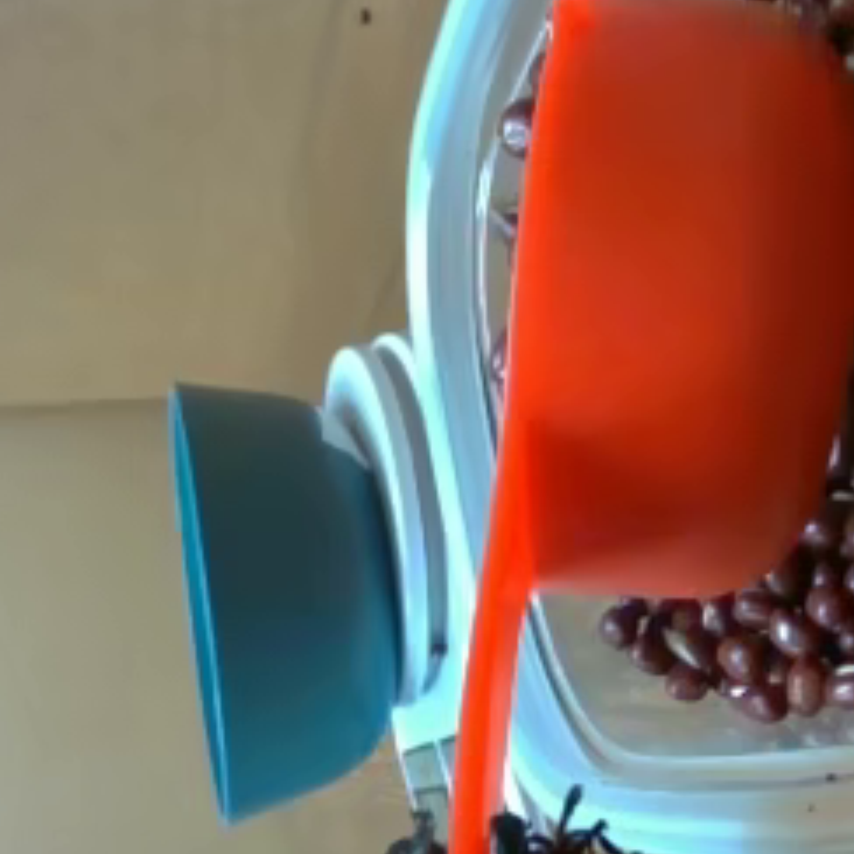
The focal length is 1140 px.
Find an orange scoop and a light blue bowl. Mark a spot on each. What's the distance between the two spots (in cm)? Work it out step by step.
Orange scoop: pixel (645, 365), depth ~ 9.8 cm
Light blue bowl: pixel (288, 558), depth ~ 37.0 cm
Gap across the image ~ 9.0 cm
Depth gap = 37.0 - 9.8 = 27.2 cm
Straight-line distance = sqrt(gap across the image**2 + depth gap**2) = sqrt(9.0**2 + 27.2**2) = 28.7 cm
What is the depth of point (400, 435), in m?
0.392
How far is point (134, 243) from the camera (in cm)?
81.5
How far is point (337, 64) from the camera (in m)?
0.596
